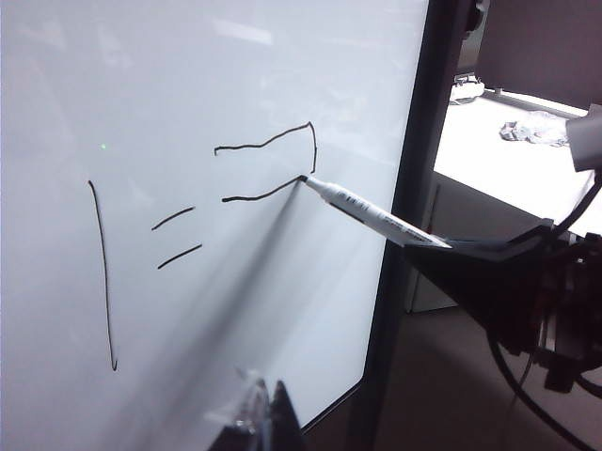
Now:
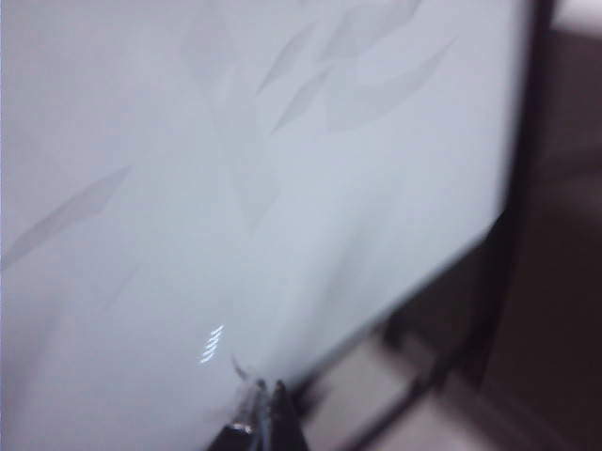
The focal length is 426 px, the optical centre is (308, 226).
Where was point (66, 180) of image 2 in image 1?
out of view
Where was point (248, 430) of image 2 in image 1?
on the gripper
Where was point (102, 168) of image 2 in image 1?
out of view
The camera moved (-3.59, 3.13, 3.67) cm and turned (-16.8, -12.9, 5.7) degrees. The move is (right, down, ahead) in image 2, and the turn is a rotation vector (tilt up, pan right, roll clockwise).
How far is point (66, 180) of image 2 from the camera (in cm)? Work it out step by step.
In image 1: out of view, so can't triangulate
Depth: about 18.1 cm
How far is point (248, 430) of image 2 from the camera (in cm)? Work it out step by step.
In image 1: it moves with the camera, so can't triangulate
Depth: about 8.0 cm
